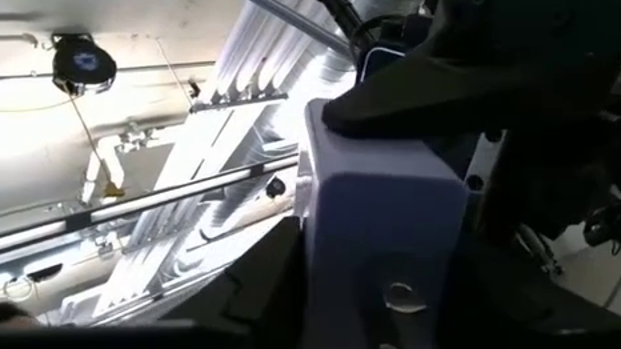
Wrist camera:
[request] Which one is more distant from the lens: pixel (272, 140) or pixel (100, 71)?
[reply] pixel (272, 140)
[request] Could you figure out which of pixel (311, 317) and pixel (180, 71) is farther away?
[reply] pixel (180, 71)
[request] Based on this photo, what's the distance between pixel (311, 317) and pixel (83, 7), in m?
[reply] 2.64
